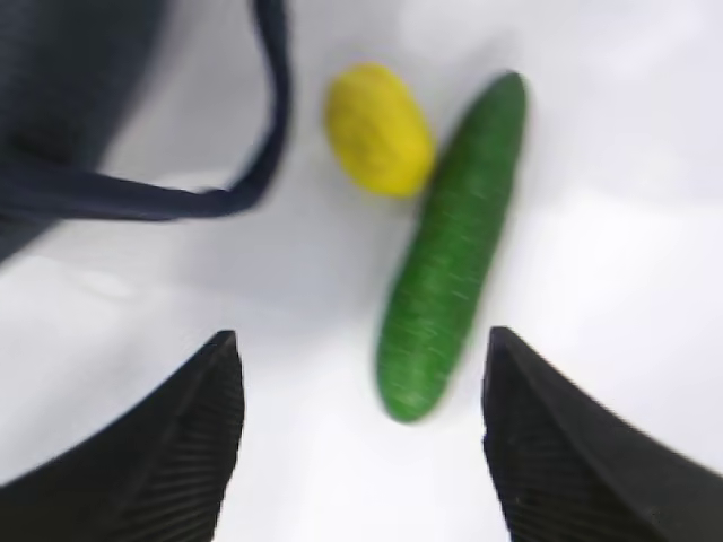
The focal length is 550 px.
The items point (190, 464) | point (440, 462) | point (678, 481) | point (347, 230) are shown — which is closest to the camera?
point (678, 481)

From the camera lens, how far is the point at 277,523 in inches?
12.48

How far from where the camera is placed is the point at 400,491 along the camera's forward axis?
0.302m

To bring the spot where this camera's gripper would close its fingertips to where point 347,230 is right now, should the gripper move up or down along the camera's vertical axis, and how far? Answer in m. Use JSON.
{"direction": "up", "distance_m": 0.038}

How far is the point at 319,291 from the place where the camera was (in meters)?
0.352

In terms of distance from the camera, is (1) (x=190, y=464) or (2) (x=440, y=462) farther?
(2) (x=440, y=462)

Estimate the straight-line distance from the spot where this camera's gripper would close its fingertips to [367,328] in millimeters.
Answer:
214

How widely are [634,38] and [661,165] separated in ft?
0.283

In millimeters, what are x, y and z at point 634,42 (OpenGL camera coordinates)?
(164, 126, -339)

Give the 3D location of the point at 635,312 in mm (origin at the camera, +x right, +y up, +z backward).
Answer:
(142, -32, -292)

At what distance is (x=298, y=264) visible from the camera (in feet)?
1.189

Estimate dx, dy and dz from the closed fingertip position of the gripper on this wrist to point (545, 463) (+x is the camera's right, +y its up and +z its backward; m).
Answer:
(0.028, -0.007, 0.037)

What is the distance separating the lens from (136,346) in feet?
1.254

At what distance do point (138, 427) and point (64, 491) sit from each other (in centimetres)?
1.6

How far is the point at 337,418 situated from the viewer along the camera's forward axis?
12.74 inches

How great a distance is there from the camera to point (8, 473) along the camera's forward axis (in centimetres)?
38.4

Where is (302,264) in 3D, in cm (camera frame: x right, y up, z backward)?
(-4.0, -1.0, -36.2)

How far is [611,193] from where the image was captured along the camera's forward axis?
0.314 meters

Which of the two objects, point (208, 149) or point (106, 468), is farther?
point (208, 149)

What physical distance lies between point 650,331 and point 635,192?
0.254 feet

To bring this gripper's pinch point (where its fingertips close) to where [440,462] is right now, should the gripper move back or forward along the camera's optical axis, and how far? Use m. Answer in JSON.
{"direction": "forward", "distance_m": 0.179}

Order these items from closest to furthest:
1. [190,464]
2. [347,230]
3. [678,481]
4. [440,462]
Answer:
1. [678,481]
2. [190,464]
3. [440,462]
4. [347,230]

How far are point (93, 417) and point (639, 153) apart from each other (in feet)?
1.249

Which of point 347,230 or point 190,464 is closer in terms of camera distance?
point 190,464

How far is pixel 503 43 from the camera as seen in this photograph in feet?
1.211

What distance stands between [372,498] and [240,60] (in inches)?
11.88

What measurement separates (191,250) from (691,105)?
0.327m
